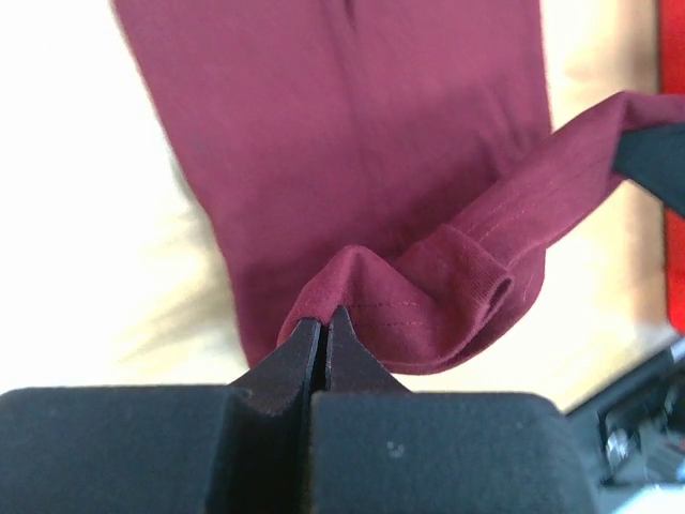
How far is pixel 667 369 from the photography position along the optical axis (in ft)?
1.277

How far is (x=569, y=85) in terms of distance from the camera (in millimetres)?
280

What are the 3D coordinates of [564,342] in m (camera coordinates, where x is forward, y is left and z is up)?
(0.322, -0.170, -0.062)

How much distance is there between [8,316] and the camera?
0.556ft

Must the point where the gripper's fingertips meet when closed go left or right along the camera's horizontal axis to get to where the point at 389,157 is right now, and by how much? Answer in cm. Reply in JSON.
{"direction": "right", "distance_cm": 2.9}

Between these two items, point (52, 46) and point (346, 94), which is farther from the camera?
point (346, 94)

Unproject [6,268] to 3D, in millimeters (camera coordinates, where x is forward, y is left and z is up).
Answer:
(167, 136, -2)

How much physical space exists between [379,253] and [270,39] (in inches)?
4.54

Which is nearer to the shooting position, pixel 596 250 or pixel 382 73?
pixel 382 73

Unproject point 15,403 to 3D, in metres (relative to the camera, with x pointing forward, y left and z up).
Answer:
(0.033, 0.027, -0.011)

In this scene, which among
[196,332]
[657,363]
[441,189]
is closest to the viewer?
[196,332]

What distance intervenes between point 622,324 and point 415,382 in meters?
0.209

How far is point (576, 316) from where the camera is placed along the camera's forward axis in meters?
0.322

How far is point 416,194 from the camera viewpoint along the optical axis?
230 mm

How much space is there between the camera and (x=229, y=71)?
0.182m

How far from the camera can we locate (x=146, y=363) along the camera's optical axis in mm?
195

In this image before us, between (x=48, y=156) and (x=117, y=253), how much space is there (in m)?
0.046

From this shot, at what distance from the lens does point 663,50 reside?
0.309 meters

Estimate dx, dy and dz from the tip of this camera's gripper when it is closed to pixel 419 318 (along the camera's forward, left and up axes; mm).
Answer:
(7, -34, -2)

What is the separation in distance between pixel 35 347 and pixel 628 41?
1.332 feet

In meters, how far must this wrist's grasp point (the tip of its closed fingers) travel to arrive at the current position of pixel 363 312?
0.014

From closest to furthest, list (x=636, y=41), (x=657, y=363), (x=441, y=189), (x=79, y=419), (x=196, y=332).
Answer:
(x=79, y=419) → (x=196, y=332) → (x=441, y=189) → (x=636, y=41) → (x=657, y=363)

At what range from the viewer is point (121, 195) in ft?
0.589

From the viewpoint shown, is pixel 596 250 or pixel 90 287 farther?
pixel 596 250

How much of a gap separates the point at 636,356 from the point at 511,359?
0.512 ft

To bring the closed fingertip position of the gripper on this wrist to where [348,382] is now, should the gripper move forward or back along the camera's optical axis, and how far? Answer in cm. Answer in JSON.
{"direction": "back", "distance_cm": 6.8}

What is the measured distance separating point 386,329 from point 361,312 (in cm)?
1.1
